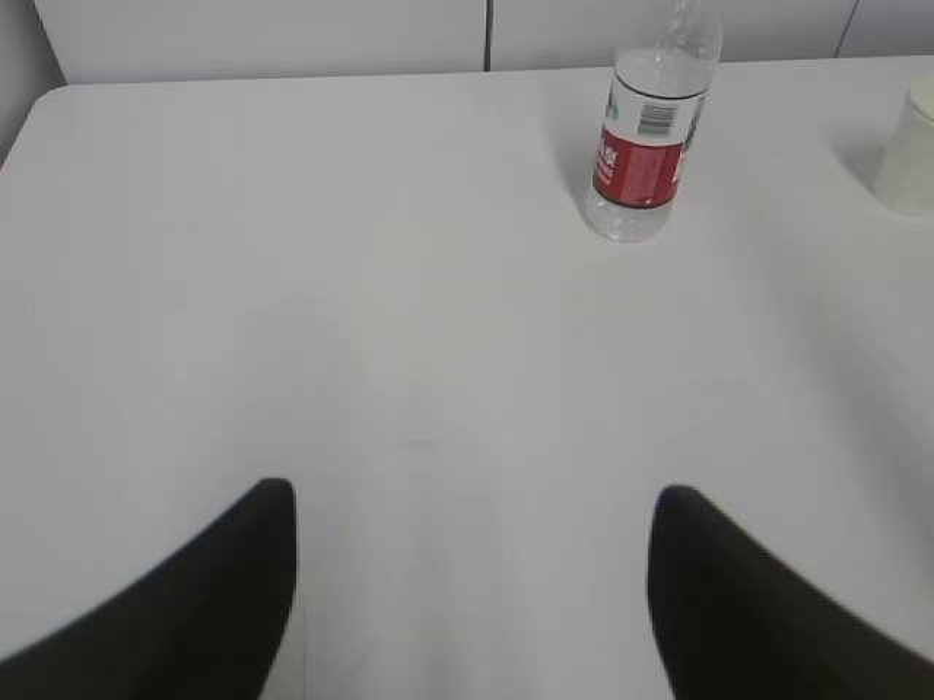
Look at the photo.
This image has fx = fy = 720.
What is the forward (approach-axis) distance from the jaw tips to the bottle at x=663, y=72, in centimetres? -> 36.7 cm
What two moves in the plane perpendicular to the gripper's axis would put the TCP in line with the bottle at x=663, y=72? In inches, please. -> right: 4.5 in / up: 2.3 in
